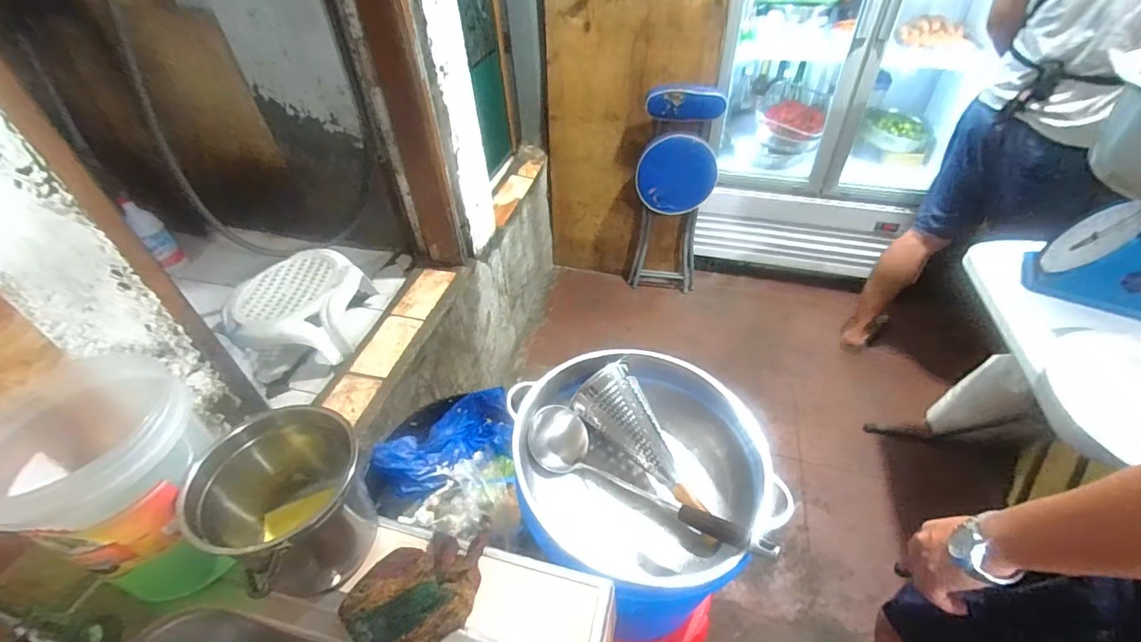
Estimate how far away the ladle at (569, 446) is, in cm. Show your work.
Endpoints: (545, 406), (775, 557)
Physical size ≈ 38.2 cm
Apparent size = √((775 − 545)² + (557 − 406)²) = 275 px
Focal length ≈ 490 px
Distance = focal length × physical size / apparent size = 490 × 38.2 / 275 = 68.1 cm
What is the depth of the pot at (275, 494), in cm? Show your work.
Endpoints: (178, 510), (376, 510)
Physical size ≈ 21.0 cm
Apparent size = 376 − 178 = 198 px
Distance = focal length × physical size / apparent size = 490 × 21.0 / 198 = 52.0 cm
